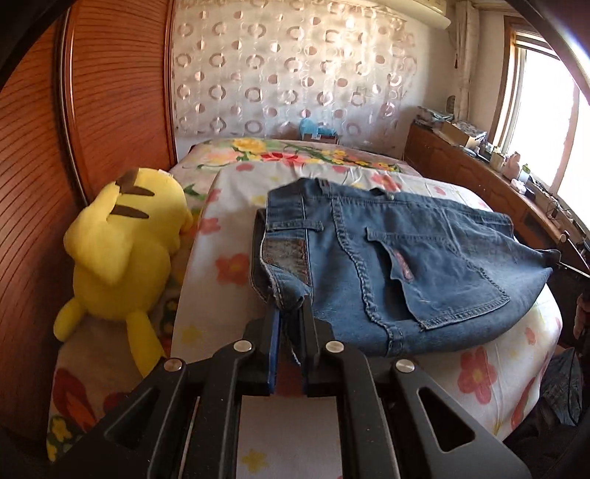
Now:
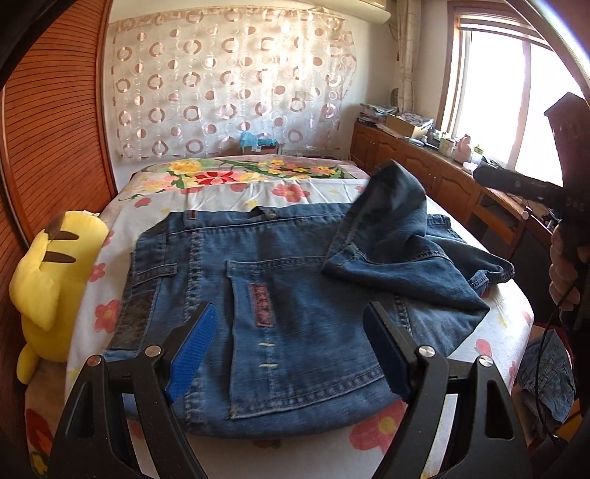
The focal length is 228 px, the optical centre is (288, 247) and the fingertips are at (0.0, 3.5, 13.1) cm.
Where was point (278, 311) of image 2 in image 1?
[413, 271]
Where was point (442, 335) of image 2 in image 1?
[521, 294]
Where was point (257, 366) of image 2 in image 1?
[420, 301]
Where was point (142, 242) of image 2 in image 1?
[273, 201]
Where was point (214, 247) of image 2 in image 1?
[351, 215]
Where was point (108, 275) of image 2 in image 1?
[225, 229]
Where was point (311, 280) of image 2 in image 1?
[429, 253]
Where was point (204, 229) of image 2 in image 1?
[340, 198]
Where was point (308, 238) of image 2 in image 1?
[420, 221]
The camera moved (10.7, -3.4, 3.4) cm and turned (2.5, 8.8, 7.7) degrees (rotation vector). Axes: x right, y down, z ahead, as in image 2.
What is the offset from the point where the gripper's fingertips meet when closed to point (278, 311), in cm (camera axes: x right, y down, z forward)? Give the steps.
Match in image 1: (413, 271)
Lens distortion: too large to triangulate
Depth by eye ≈ 19.3 cm
Right of the camera ≈ -0.9 cm
Down from the camera ≈ 5.6 cm
From the fingertips = (right, down, depth) − fingertips = (-0.9, 5.6, 19.3) − (0.0, 3.5, 13.1) = (-0.9, 2.1, 6.2) cm
Between the fingers? no
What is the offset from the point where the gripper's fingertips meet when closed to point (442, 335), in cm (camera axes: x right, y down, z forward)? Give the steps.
Match in image 1: (521, 294)
Lens distortion: too large to triangulate
Depth by eye ≈ 15.3 cm
Right of the camera ≈ 13.3 cm
Down from the camera ≈ 7.6 cm
From the fingertips = (right, down, depth) − fingertips = (13.3, 7.6, 15.3) − (0.0, 3.5, 13.1) = (13.3, 4.1, 2.2) cm
Between the fingers? no
